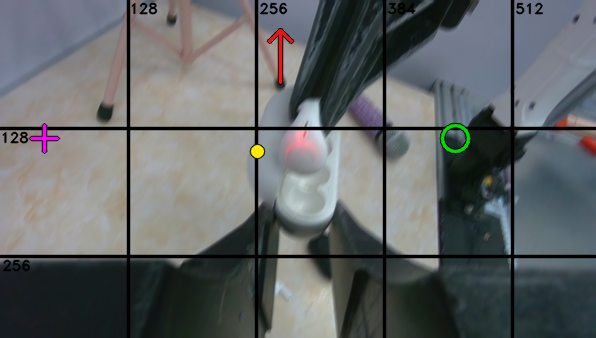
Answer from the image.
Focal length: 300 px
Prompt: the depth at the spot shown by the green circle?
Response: 638 mm

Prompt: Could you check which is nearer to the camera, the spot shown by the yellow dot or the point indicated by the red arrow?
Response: the spot shown by the yellow dot

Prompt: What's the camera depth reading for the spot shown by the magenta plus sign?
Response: 427 mm

